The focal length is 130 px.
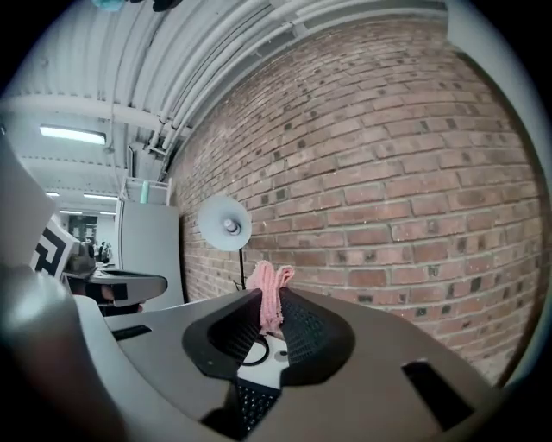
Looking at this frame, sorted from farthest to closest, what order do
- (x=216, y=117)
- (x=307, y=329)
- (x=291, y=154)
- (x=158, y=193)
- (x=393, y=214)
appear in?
(x=158, y=193), (x=216, y=117), (x=291, y=154), (x=393, y=214), (x=307, y=329)

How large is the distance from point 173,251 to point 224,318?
1.273 m

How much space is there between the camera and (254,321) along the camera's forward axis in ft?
0.295

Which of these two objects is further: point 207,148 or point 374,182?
point 207,148

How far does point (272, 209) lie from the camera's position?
509 millimetres

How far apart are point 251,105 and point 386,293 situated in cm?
109.9

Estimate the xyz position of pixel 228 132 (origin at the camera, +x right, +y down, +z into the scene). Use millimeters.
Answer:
(-318, -631, 758)

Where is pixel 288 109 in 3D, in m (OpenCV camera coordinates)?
(0.064, -0.532, 0.485)

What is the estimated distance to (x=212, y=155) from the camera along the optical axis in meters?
0.856

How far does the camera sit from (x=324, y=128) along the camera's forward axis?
393 mm

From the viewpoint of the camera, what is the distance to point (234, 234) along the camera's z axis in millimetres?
370

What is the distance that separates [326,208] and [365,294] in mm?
284

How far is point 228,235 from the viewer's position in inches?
14.70

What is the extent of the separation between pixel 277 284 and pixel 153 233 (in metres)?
1.244

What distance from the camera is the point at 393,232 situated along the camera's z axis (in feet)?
0.901

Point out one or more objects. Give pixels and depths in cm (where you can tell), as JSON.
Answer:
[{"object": "pink cloth", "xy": [269, 279], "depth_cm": 10.5}, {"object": "brick wall", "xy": [415, 172]}]

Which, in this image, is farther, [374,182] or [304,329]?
[374,182]

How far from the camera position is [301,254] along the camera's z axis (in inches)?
16.98
